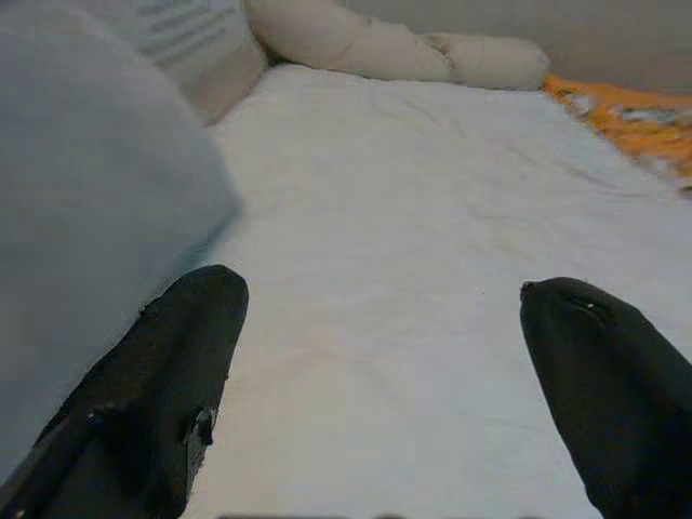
- the surface at [514, 130] ↔ the surface at [585, 435] distance: 843 mm.
- depth at the surface at [235, 309]: 96 mm.
- sensor-to-surface at [514, 130] distance: 828 mm.
- the surface at [264, 238] z-depth: 473 mm.
- range to the surface at [585, 435]: 78 mm.
